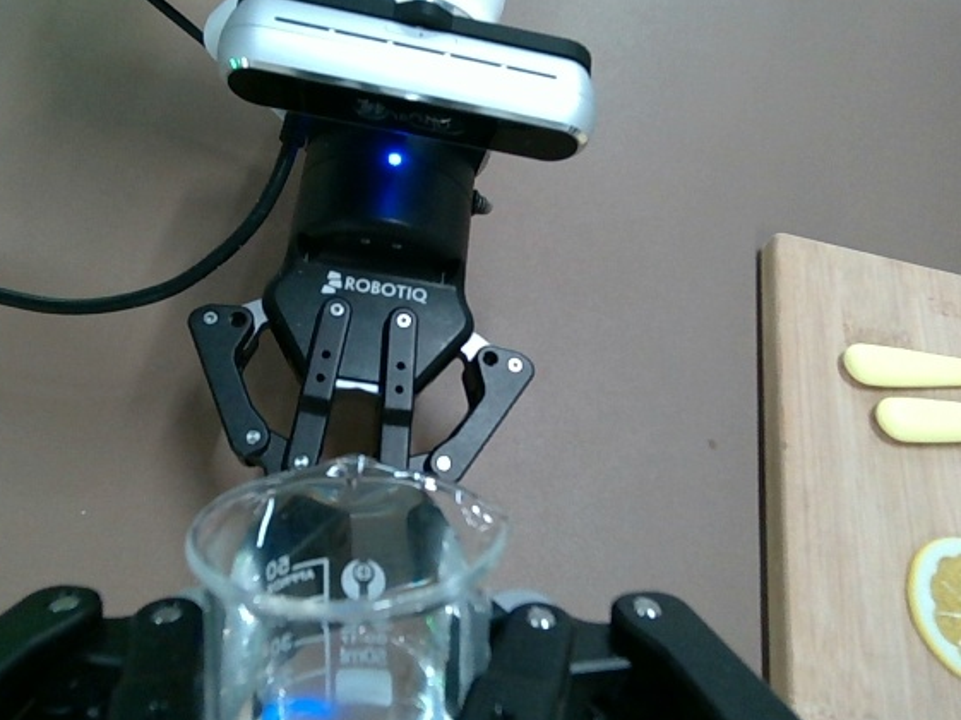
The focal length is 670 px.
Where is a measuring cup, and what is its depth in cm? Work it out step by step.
Location: (338, 570)
Endpoints: (206, 590), (478, 590)
Span in pixels = 478 − 206 = 272 px
Real span ≈ 4.8 cm
Distance = focal length × real span / span in pixels = 670 × 4.8 / 272 = 11.8 cm
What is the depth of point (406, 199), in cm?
22.2
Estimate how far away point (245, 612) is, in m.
0.11
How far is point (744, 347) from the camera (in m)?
0.36
